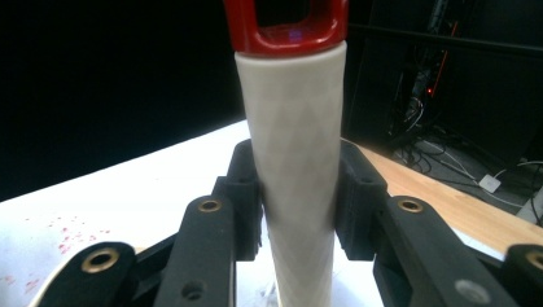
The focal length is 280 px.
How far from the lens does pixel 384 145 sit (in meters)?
1.572

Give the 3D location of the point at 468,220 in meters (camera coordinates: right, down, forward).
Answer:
(0.226, 0.077, 0.322)

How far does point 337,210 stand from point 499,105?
1722 mm

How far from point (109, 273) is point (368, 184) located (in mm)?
63

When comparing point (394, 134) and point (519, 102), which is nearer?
point (519, 102)

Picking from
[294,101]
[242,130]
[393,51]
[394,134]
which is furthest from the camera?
[394,134]

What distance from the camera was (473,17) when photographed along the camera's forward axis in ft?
4.971

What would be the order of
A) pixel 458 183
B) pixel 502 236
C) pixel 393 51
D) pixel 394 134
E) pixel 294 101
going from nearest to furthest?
pixel 294 101, pixel 502 236, pixel 393 51, pixel 458 183, pixel 394 134

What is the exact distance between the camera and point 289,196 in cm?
7.9

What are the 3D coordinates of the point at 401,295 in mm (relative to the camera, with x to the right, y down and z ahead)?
(30, 33, 64)

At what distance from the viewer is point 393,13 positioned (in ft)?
3.973

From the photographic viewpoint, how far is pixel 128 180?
0.359 meters

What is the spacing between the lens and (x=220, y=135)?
0.463 m

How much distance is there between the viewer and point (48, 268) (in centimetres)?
24.6

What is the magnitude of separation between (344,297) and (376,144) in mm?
1408

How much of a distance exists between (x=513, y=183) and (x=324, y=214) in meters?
1.704

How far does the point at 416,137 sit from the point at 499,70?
53.6 cm

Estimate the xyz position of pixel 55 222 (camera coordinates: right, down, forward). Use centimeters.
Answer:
(-23.0, 7.3, 29.6)

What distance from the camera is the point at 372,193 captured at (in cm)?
7.6

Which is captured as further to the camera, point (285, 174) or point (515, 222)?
point (515, 222)

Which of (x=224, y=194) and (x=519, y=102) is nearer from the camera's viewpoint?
(x=224, y=194)

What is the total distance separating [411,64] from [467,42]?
796mm

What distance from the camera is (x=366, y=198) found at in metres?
0.077
